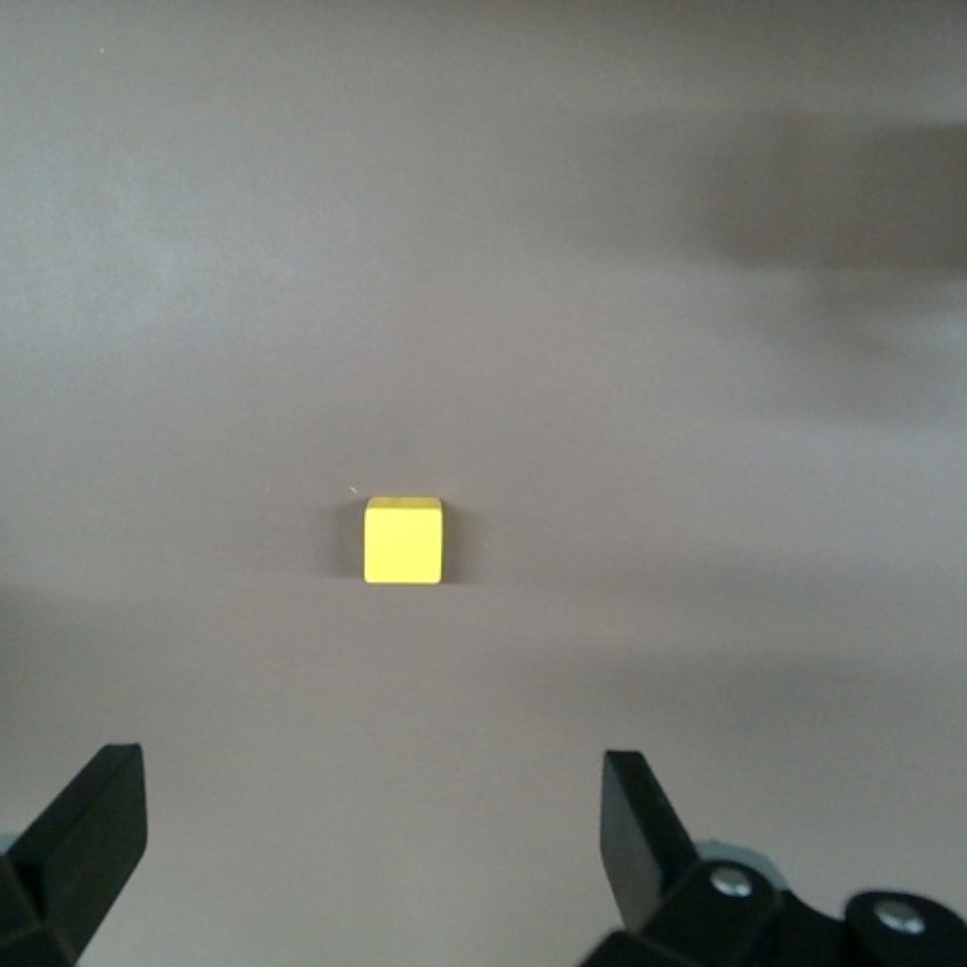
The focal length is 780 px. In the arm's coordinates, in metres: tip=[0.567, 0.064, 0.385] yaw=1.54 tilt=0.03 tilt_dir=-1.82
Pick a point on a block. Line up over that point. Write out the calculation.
Block: at (405, 540)
Where the gripper would land: (428, 521)
Offset right in the picture ≈ -0.015 m
Offset up in the picture ≈ -0.011 m
Picture right, in the arm's axes = (cos(yaw), sin(yaw)) = (cos(1.54), sin(1.54)) = (0.031, 1.000)
Picture up, in the arm's axes = (-sin(yaw), cos(yaw)) = (-1.000, 0.031)
Move = offset right × picture right + offset up × picture up = -0.015 × (0.031, 1.000) + (-0.011) × (-1.000, 0.031) = (0.011, -0.015) m
Target = tip + move = (0.567, 0.064) + (0.011, -0.015) = (0.578, 0.049) m
Length of the move = √(0.011² + (-0.015)²) = 0.019 m
Lined up already (within 0.02 m)? 0.019 < 0.02, so yes
